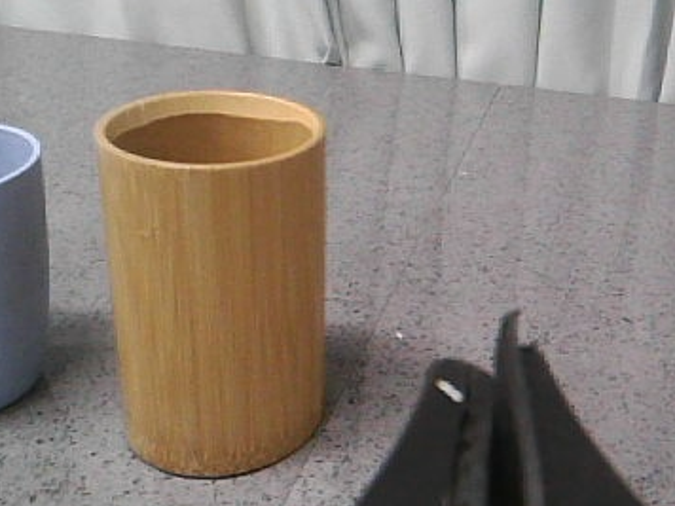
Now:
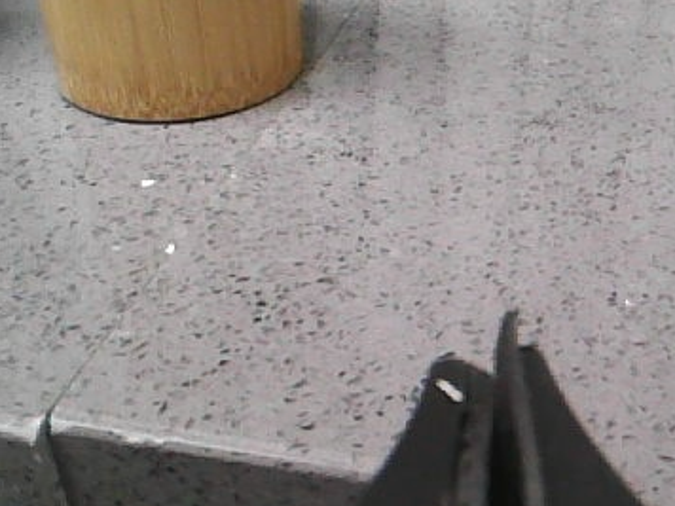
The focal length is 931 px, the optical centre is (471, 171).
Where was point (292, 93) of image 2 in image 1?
[315, 443]
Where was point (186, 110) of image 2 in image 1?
[230, 468]
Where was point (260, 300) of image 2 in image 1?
out of view
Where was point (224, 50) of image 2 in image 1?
[265, 420]
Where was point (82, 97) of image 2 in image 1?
[147, 453]
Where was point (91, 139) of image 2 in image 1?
[154, 495]
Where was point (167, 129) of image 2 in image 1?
[214, 485]
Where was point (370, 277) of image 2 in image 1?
out of view
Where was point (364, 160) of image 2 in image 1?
out of view
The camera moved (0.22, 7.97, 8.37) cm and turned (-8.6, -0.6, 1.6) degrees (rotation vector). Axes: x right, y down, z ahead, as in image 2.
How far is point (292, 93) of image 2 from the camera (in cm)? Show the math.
Match in image 1: (315, 443)
Lens distortion: small
With the camera's turn undone = (315, 443) rotated by (8.6, 0.6, -1.6) degrees = (335, 300)
Parallax in y = 300 − 93 = 207 px
Pixels from centre = 300 − 171 = 129 px
Depth = (focal length × move down − pixels from centre × move ahead) ÷ parallax = (931 × 7.97 − 129 × 8.37) ÷ 207 = (7420.07 − 1079.73) ÷ 207 = 6340.34 ÷ 207 = 30.6 cm
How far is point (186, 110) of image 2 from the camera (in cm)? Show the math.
Match in image 1: (230, 468)
Lens distortion: small
With the camera's turn undone = (230, 468) rotated by (8.6, 0.6, -1.6) degrees = (255, 326)
Parallax in y = 326 − 110 = 216 px
Pixels from centre = 326 − 171 = 155 px
Depth = (focal length × move down − pixels from centre × move ahead) ÷ parallax = (931 × 7.97 − 155 × 8.37) ÷ 216 = (7420.07 − 1297.35) ÷ 216 = 6122.72 ÷ 216 = 28.3 cm
